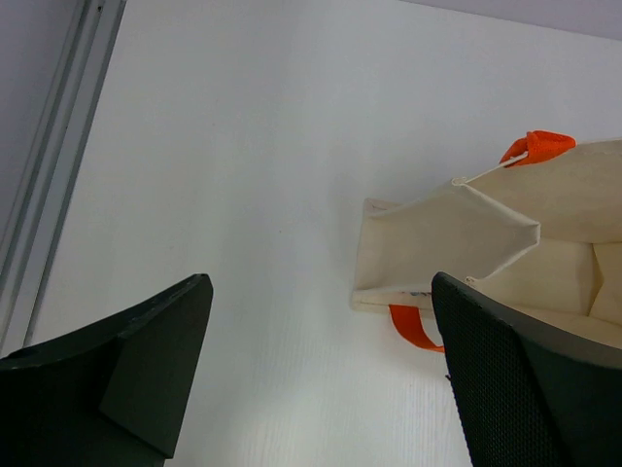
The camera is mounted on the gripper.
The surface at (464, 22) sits 0.600 m from the camera.
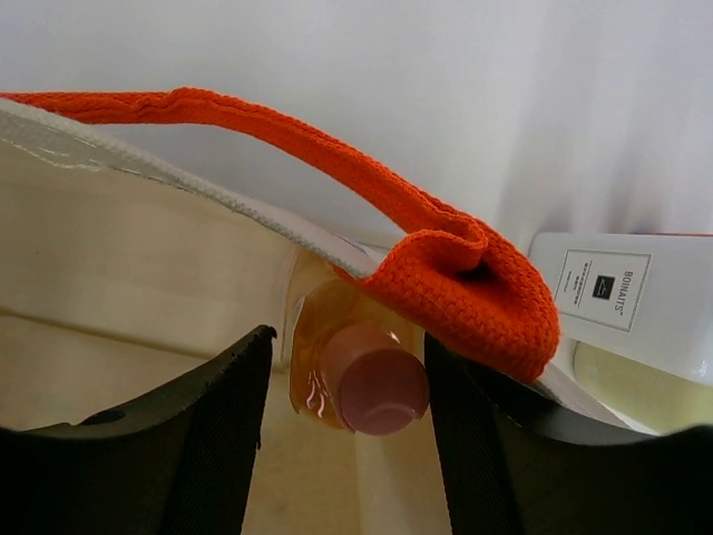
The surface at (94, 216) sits 0.286 m from the camera.
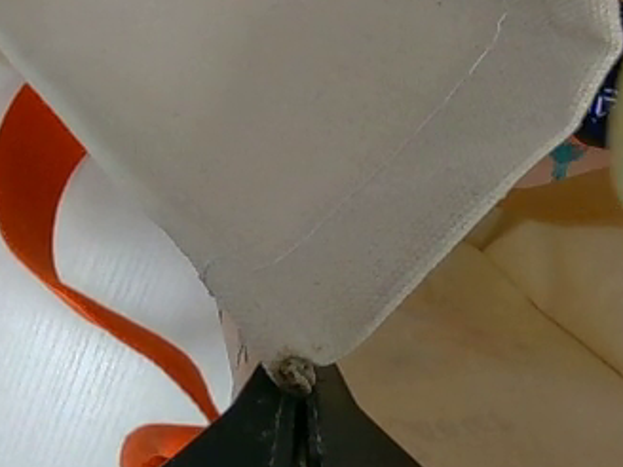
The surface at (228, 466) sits 0.087 m from the camera.
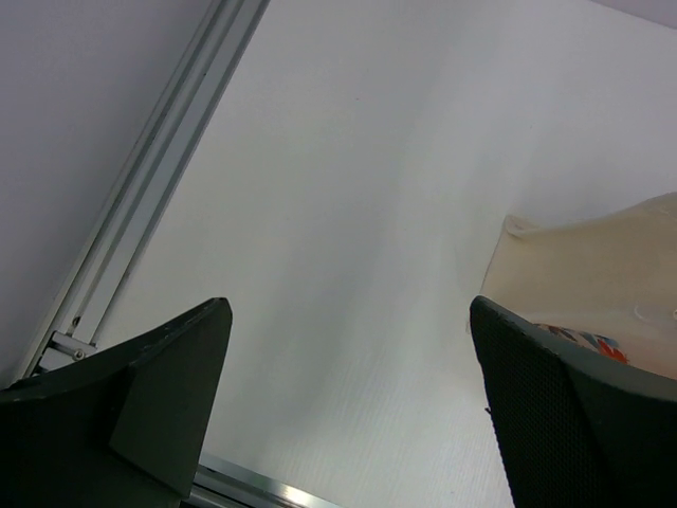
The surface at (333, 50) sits 0.531 m from the camera.
